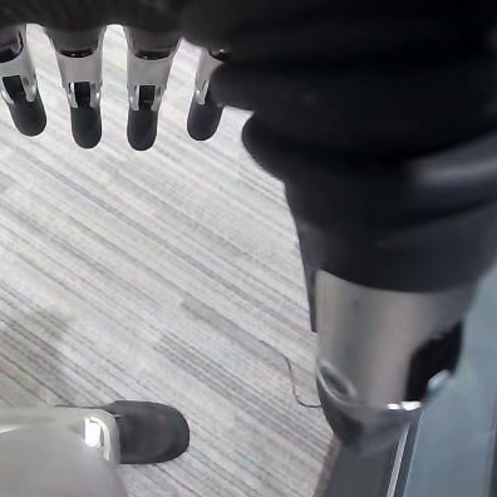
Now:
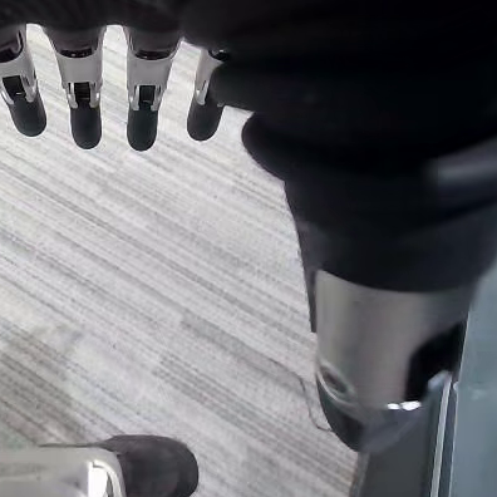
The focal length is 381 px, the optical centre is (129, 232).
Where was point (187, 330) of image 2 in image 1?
[186, 311]
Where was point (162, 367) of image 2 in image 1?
[162, 343]
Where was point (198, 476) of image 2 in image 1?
[189, 438]
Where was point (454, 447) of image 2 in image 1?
[418, 426]
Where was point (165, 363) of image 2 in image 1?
[164, 340]
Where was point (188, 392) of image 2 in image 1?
[184, 366]
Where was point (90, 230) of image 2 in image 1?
[101, 215]
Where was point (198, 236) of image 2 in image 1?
[202, 225]
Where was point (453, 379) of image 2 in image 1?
hidden
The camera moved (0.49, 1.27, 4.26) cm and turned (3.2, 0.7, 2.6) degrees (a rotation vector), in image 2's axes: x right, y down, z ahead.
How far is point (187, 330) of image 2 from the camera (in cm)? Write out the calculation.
Same point in image 1: (186, 311)
Lens distortion: small
Corrected for the turn = (186, 311) rotated by (-3.2, -0.7, -2.6) degrees = (186, 331)
Shift in x = 186 - 187 = -1 px, too small to triangulate
Depth by eye: about 53.7 cm
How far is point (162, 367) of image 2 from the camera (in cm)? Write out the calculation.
Same point in image 1: (162, 343)
Lens distortion: small
Corrected for the turn = (162, 343) rotated by (-3.2, -0.7, -2.6) degrees = (163, 365)
Shift in y = 365 - 367 = -2 px, too small to triangulate
Depth by eye: about 50.8 cm
